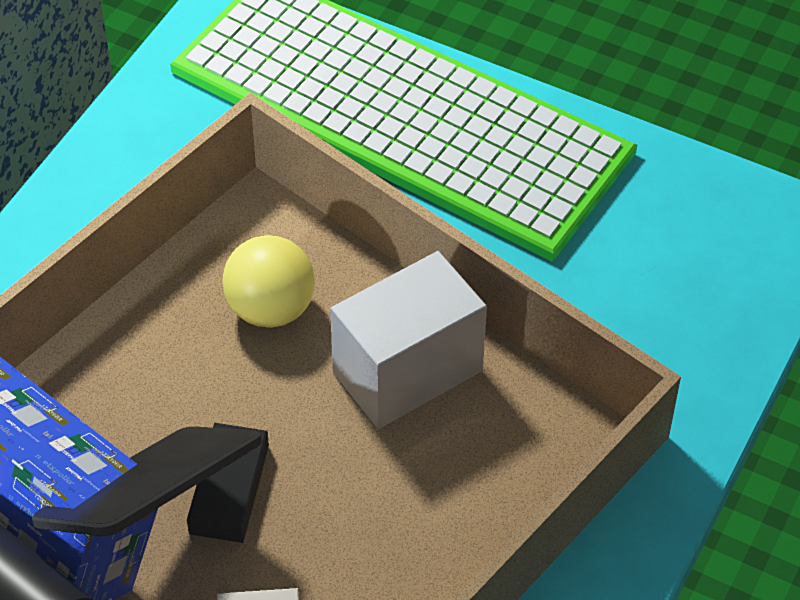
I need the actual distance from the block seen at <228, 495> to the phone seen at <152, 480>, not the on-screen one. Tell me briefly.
Roughly 10 cm in a straight line.
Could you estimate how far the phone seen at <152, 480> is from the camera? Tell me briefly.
Estimated at 127 cm.
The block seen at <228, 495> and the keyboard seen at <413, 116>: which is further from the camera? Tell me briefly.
The keyboard, by depth.
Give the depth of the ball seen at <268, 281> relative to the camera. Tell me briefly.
Close to 143 cm.
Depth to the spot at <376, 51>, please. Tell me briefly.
163 cm.
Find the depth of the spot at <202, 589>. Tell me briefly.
About 134 cm.
